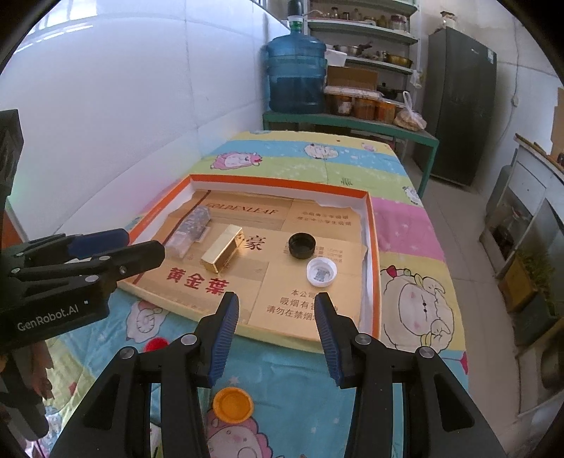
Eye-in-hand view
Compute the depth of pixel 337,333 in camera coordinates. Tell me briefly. Pixel 337,333 sits about 8.3 centimetres away.
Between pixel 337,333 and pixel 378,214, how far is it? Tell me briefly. 27.5 centimetres
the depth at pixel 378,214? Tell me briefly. Pixel 378,214 sits about 31.0 centimetres away.
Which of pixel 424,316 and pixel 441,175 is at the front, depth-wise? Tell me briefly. Pixel 424,316.
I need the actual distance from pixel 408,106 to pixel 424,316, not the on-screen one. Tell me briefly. Best guess: 94.8 centimetres.
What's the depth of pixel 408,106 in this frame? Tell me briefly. The camera is 69.6 centimetres from pixel 408,106.
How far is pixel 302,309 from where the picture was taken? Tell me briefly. 19.8 centimetres.
